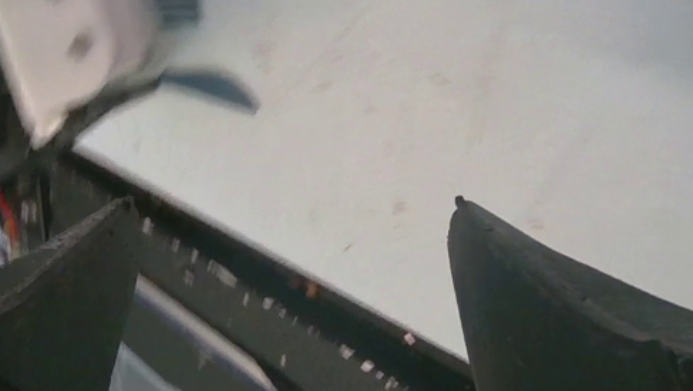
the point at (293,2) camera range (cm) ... 26.3
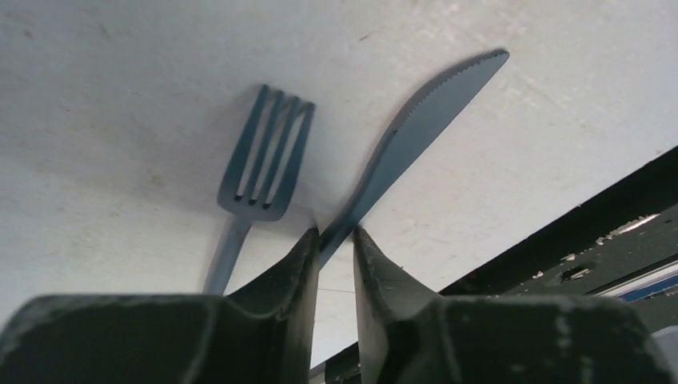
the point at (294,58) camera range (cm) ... 9.4
